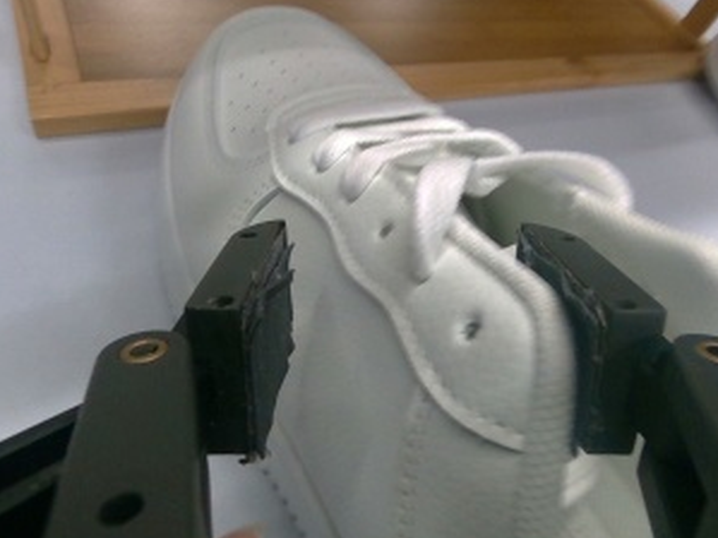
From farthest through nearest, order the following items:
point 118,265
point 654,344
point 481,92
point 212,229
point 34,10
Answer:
point 481,92, point 34,10, point 118,265, point 212,229, point 654,344

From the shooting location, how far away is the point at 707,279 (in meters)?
0.095

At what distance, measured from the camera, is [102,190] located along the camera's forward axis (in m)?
0.196

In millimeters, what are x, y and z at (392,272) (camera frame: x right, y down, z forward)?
(7, 1, 105)

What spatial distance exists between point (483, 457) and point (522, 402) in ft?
0.041

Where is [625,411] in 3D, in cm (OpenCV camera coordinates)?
(4.1, 2.2, 7.9)

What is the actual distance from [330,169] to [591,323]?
2.87 inches

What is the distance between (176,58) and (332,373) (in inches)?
7.66

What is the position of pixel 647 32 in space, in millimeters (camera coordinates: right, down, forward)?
(221, -182, 393)

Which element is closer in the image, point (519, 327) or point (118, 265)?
point (519, 327)

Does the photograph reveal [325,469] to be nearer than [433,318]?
No

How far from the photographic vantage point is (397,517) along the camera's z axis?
9.9cm

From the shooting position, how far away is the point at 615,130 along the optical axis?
31.0cm

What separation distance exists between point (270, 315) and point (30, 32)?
0.697 feet

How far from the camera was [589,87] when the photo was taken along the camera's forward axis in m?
0.330

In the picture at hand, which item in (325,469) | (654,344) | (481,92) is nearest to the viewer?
(654,344)

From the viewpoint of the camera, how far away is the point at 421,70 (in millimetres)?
281

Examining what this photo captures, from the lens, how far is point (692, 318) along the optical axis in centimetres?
10.0

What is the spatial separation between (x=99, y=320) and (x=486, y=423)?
13.8 centimetres

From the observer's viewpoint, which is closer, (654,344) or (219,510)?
(654,344)

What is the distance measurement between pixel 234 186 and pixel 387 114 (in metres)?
0.047

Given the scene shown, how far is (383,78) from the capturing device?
0.178 meters

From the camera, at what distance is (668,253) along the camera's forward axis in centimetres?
9.9
